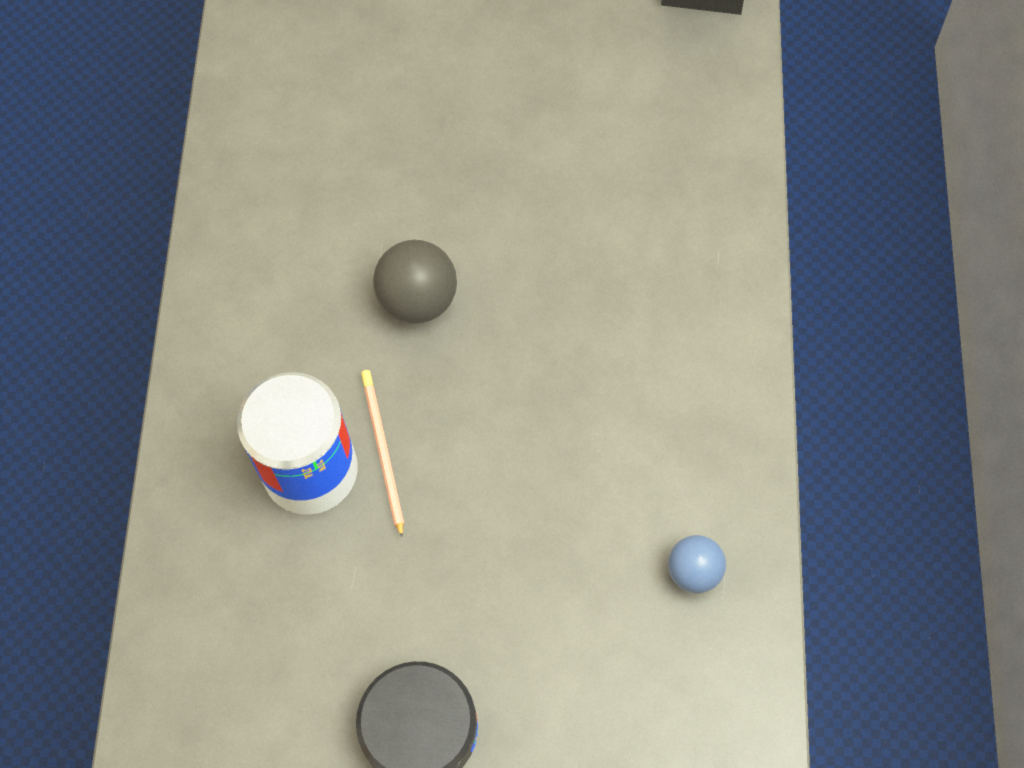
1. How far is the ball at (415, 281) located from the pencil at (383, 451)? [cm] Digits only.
13.4
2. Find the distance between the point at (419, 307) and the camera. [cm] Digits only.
118.0
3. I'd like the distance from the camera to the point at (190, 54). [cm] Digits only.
207.3
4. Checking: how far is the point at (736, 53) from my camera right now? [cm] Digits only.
132.4
